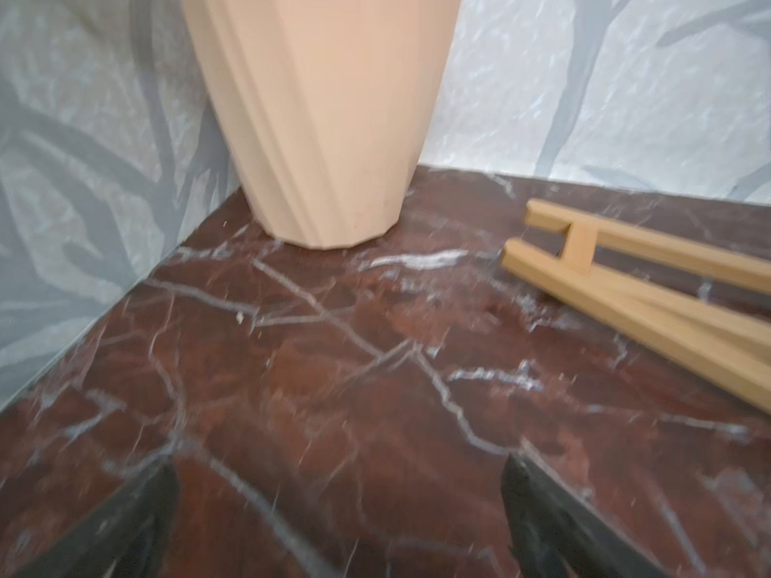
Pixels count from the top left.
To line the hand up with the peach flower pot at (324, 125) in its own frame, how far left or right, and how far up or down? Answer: Move the gripper 0.9cm to the left and 8.1cm up.
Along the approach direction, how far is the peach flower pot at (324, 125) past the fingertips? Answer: That'd be 16.4cm.
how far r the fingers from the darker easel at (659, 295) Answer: That's about 26.7cm.
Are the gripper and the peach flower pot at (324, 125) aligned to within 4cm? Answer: No
